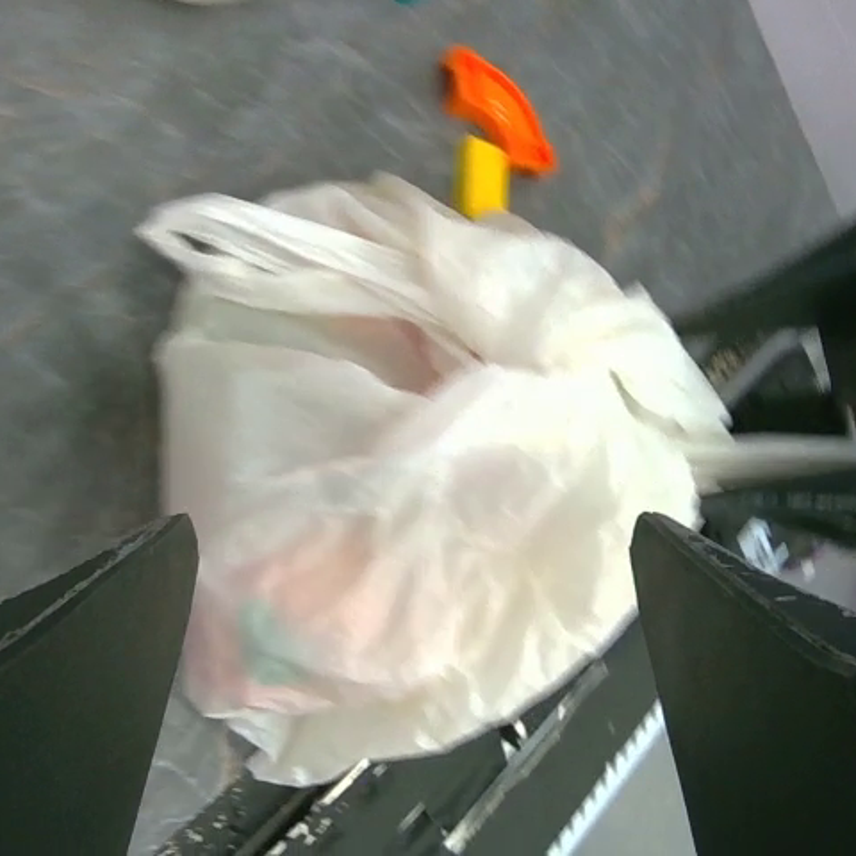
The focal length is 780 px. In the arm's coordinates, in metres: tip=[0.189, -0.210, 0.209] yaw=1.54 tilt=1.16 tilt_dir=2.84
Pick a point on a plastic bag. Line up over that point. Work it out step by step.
Plastic bag: at (444, 405)
Where the gripper would land: (218, 551)
Offset right in the picture: about 0.051 m
Offset up in the picture: about 0.044 m
Picture right, in the arm's axes = (cos(yaw), sin(yaw)) = (cos(1.54), sin(1.54)) = (0.031, 1.000)
Picture up, in the arm's axes = (-sin(yaw), cos(yaw)) = (-1.000, 0.031)
Move = offset right * picture right + offset up * picture up = 0.051 * (0.031, 1.000) + 0.044 * (-1.000, 0.031) = (-0.042, 0.052) m
Target = tip + move = (0.189, -0.210) + (-0.042, 0.052) = (0.147, -0.158) m
Length of the move = sqrt((-0.042)^2 + 0.052^2) = 0.067 m
Lined up to begin with (within 0.02 m)? 0.067 >= 0.02, so no
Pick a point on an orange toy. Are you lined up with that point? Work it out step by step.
Orange toy: at (485, 98)
Where the gripper would land: (218, 551)
Offset right in the picture: about 0.163 m
Offset up in the picture: about 0.263 m
Picture right, in the arm's axes = (cos(yaw), sin(yaw)) = (cos(1.54), sin(1.54)) = (0.031, 1.000)
Picture up, in the arm's axes = (-sin(yaw), cos(yaw)) = (-1.000, 0.031)
Move = offset right * picture right + offset up * picture up = 0.163 * (0.031, 1.000) + 0.263 * (-1.000, 0.031) = (-0.258, 0.171) m
Target = tip + move = (0.189, -0.210) + (-0.258, 0.171) = (-0.069, -0.039) m
Length of the move = sqrt((-0.258)^2 + 0.171^2) = 0.310 m
Lined up (within 0.02 m)? 0.310 >= 0.02, so no
